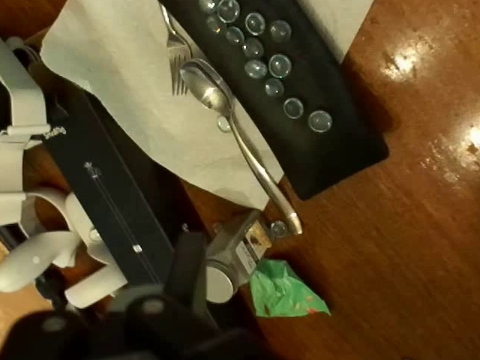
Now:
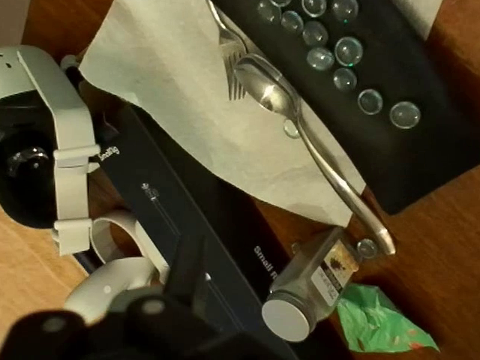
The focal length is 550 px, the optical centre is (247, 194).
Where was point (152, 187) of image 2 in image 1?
[95, 166]
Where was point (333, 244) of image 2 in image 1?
[252, 224]
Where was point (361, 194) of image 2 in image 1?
[278, 183]
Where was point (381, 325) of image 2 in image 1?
[286, 292]
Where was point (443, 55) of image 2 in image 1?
[352, 78]
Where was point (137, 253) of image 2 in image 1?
[64, 227]
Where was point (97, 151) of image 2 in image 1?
[47, 129]
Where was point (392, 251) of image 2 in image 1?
[299, 231]
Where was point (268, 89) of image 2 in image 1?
[208, 90]
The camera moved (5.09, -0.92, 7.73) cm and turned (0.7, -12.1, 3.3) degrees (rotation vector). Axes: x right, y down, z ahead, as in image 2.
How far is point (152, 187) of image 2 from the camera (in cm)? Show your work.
In image 1: (95, 166)
Lens distortion: small
Corrected for the turn = (95, 166) rotated by (-0.7, 12.1, -3.3) degrees = (214, 179)
Shift in x = 214 - 152 = 62 px
Pixels from centre = 214 - 247 = -33 px
Depth = (focal length * move right - pixels from centre * move ahead) / shift = (550 * 5.09 - (-33) * 7.73) / 62 = (2799.5 - (-255.09)) / 62 = 3054.59 / 62 = 49.3 cm
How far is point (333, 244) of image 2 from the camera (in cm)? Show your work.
In image 1: (252, 224)
Lens distortion: small
Corrected for the turn = (252, 224) rotated by (-0.7, 12.1, -3.3) degrees = (372, 228)
Shift in x = 372 - 333 = 39 px
Pixels from centre = 372 - 247 = 125 px
Depth = (focal length * move right - pixels from centre * move ahead) / shift = (550 * 5.09 - 125 * 7.73) / 39 = (2799.5 - 966.25) / 39 = 1833.25 / 39 = 47.0 cm
